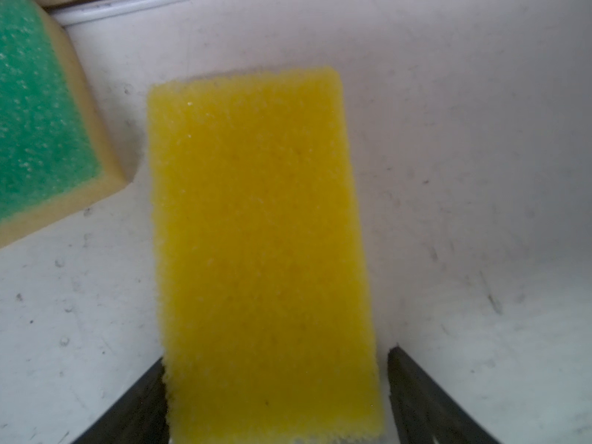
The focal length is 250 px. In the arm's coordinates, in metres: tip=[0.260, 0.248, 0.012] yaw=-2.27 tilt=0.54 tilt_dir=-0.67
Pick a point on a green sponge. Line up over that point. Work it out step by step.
Green sponge: pixel (23, 162)
Spot straight below the gripper: (283, 355)
Gap right in the picture ≈ -0.086 m
Gap up in the picture ≈ 0.067 m
Picture right, in the arm's axes = (cos(yaw), sin(yaw)) = (cos(-2.27), sin(-2.27)) = (-0.644, -0.765)
Picture up, in the arm's axes = (-sin(yaw), cos(yaw)) = (0.765, -0.644)
Move = gap right × picture right + gap up × picture up = -0.086 × (-0.644, -0.765) + 0.067 × (0.765, -0.644) = (0.107, 0.023) m
Goal = tip + move = (0.260, 0.248) + (0.107, 0.023) = (0.367, 0.271) m
Distance to move = √(0.107² + 0.023²) = 0.109 m
Already lined up (within 0.02 m)? 0.109 ≥ 0.02, so no
